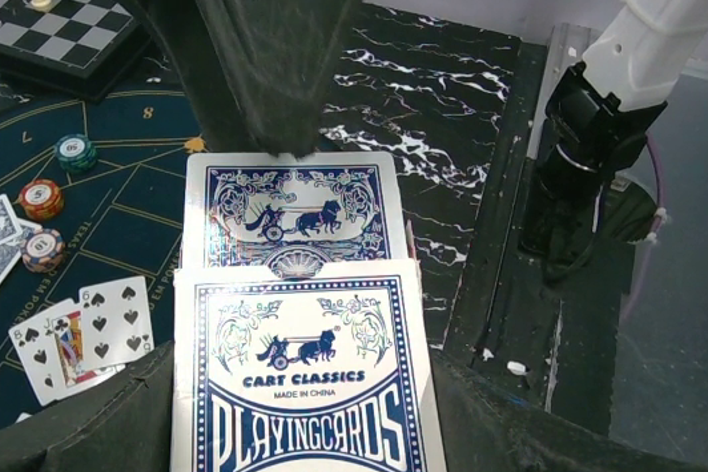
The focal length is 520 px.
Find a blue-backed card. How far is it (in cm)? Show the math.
Location: (289, 216)
Opposite edges: (185, 215), (400, 214)
Size in pixels = √((400 − 185)² + (215 − 214)²) = 215 px
Physical size ≈ 6.3 cm
Distance = focal length × physical size / size in pixels = 520 × 6.3 / 215 = 15.2 cm
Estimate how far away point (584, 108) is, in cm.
45.6
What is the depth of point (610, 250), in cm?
54.1
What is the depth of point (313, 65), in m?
0.12
